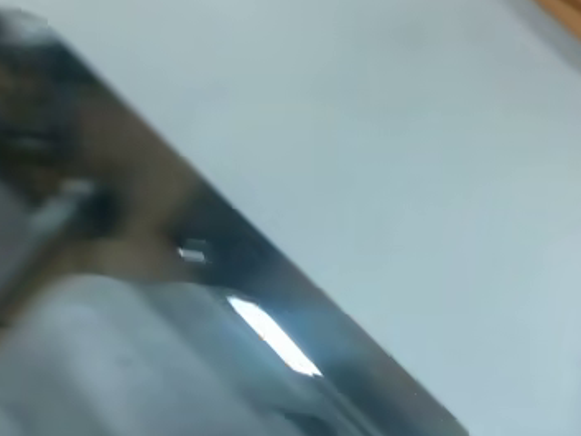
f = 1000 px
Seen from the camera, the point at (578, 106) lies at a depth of 44.4 cm.
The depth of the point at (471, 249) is 45.5 cm.
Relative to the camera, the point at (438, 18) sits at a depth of 46.9 cm.
